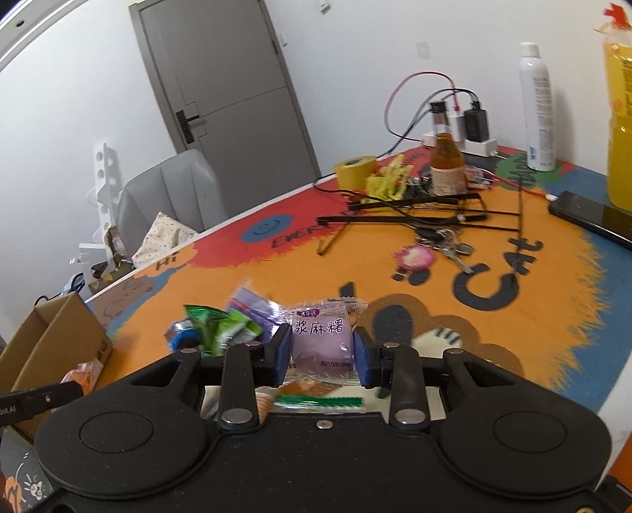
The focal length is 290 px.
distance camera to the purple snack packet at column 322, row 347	13.3 cm
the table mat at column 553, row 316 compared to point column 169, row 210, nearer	The table mat at column 553, row 316
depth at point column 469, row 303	24.5 cm
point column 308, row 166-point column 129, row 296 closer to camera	Point column 129, row 296
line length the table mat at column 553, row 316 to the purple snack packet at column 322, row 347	21.0 cm
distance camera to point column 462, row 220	33.5 cm
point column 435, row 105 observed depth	34.8 cm
